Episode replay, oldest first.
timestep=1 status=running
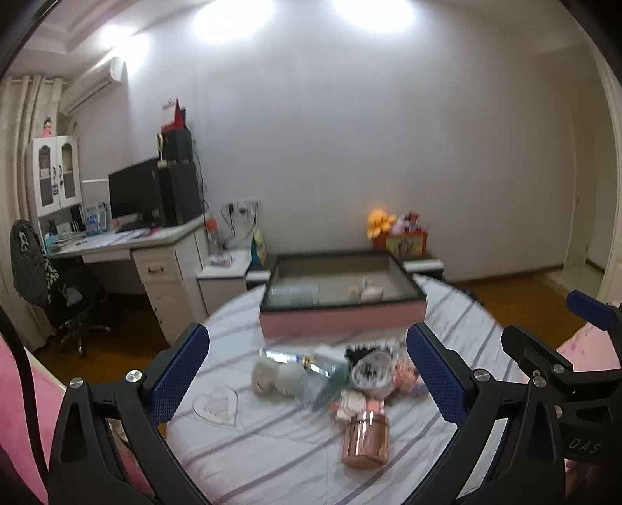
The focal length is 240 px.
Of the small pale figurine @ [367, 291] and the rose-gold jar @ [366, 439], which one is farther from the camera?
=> Of the rose-gold jar @ [366, 439] and the small pale figurine @ [367, 291], the more remote from the camera is the small pale figurine.
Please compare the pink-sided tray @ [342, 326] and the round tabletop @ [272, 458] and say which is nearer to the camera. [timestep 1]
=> Of the two, the pink-sided tray @ [342, 326] and the round tabletop @ [272, 458], the one nearest the camera is the round tabletop.
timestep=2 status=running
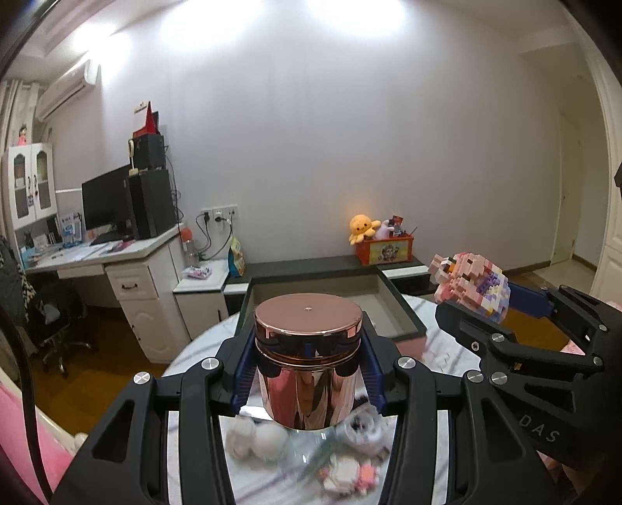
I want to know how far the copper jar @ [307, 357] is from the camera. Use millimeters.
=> The copper jar @ [307, 357] lies at roughly 81 mm from the camera.
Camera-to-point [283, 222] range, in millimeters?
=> The camera sees point [283, 222] at a depth of 1439 mm.
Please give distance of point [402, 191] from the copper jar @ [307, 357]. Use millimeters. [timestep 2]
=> The distance from point [402, 191] to the copper jar @ [307, 357] is 1555 mm.
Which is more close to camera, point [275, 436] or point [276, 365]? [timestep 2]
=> Of point [275, 436] and point [276, 365], the shallower in depth is point [276, 365].
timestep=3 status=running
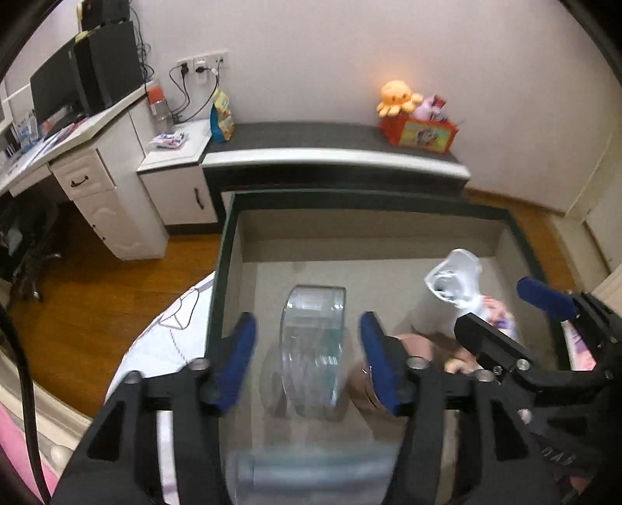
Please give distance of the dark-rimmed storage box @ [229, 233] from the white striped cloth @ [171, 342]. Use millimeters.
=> Taking depth into account, the dark-rimmed storage box @ [229, 233] and the white striped cloth @ [171, 342] are 95 mm apart.
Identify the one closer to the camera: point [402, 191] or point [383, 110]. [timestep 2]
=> Between point [402, 191] and point [383, 110], the one closer to the camera is point [383, 110].
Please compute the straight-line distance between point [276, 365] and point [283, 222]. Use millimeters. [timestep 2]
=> The vector from point [276, 365] to point [283, 222] has a length of 1382 mm.
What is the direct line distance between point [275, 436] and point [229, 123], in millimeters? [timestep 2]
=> The distance of point [275, 436] from point [229, 123] is about 1463 mm.
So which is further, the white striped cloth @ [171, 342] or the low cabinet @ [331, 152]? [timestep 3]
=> Comparing how far the white striped cloth @ [171, 342] and the low cabinet @ [331, 152] are from the camera, the farther is the low cabinet.
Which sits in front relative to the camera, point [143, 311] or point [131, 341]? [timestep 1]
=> Between point [143, 311] and point [131, 341], the one more in the foreground is point [131, 341].
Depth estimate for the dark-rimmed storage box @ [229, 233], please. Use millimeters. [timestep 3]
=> The z-distance from the camera to the dark-rimmed storage box @ [229, 233] is 152 mm.
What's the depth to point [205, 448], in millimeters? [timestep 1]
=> Judging by eye, point [205, 448] is 179 mm from the camera.
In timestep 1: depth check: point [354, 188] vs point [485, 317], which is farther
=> Looking at point [354, 188] and point [485, 317], the one further back is point [354, 188].
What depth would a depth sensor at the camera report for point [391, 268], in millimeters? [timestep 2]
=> The camera's distance to point [391, 268] comes out to 1296 mm.
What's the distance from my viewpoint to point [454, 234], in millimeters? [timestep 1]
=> Point [454, 234] lies at roughly 1543 mm from the camera.
